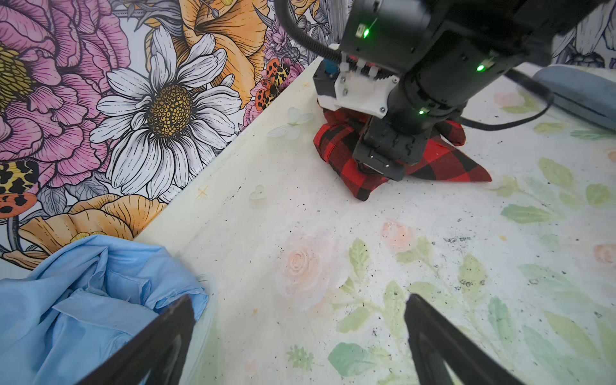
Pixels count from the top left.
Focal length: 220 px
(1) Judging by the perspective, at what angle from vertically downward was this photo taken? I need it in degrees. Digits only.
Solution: 37
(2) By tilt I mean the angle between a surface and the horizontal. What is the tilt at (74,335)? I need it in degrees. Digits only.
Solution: 48
